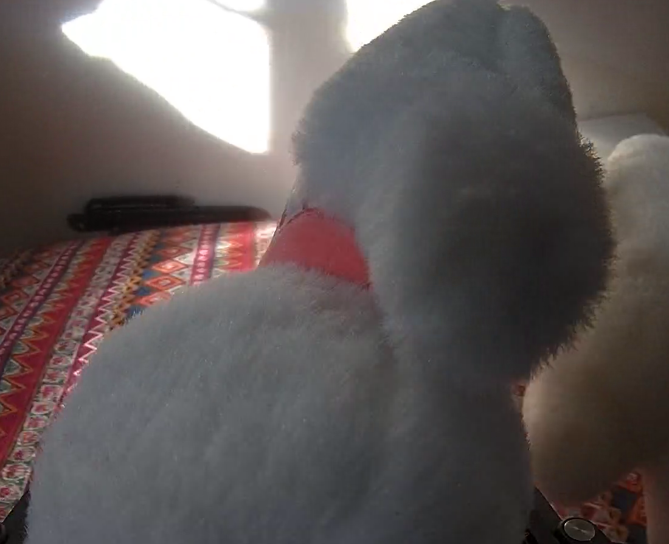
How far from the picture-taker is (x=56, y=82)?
1.705 feet

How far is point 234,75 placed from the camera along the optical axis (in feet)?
1.961

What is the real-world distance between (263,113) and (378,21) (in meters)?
0.264

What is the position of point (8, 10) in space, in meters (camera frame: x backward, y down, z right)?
(-0.415, -0.498, -0.558)

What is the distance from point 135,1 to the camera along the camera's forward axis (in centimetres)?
48.9

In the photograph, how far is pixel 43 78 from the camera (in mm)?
507

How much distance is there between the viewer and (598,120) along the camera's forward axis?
0.735 m

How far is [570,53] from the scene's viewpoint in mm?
648

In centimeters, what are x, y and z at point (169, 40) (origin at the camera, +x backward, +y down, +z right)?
(-54.0, -39.4, -26.0)

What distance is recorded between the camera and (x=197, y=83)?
59.0 centimetres

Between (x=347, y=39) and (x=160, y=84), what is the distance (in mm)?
326

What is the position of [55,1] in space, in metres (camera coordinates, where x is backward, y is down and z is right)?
(-0.442, -0.489, -0.455)

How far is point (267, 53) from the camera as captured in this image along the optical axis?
23.16 inches

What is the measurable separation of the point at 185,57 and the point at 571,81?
30.36 inches

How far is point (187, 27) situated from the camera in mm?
537
